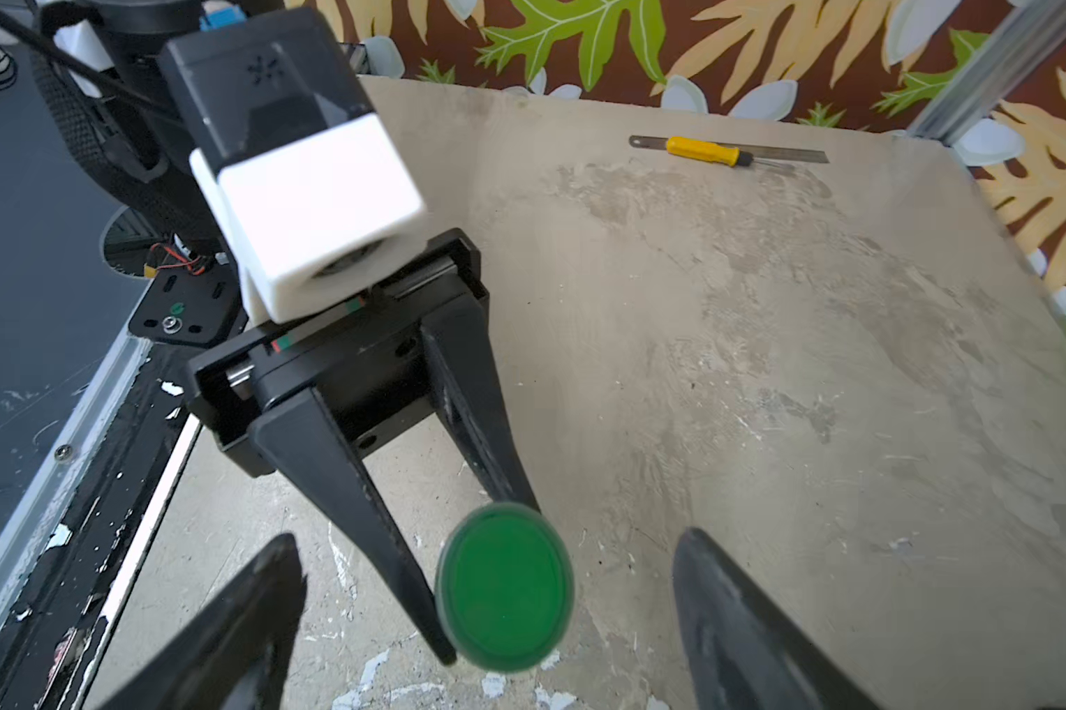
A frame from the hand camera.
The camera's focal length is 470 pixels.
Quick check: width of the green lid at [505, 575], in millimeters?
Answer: 32 mm, roughly.
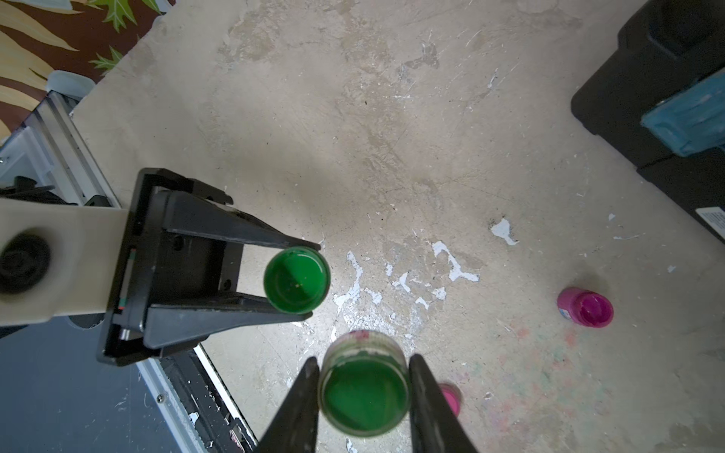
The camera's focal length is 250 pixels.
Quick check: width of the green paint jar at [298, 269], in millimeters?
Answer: 32 mm, roughly.
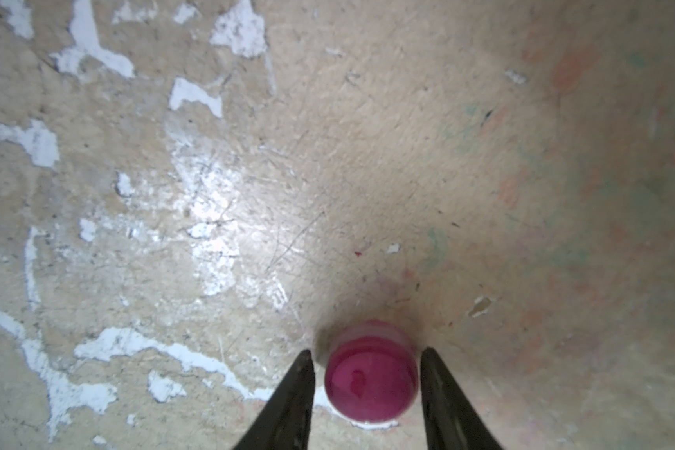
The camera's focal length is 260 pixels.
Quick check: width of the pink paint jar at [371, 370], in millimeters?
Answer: 31 mm, roughly.
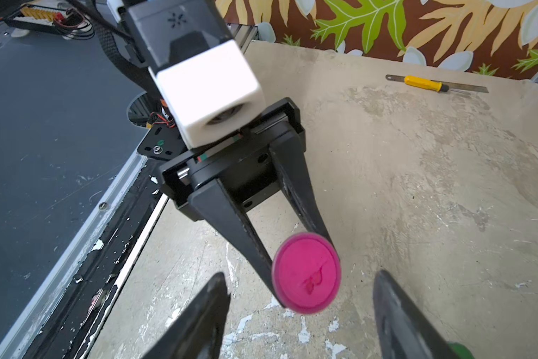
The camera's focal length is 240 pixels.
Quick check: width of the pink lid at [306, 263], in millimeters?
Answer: 32 mm, roughly.
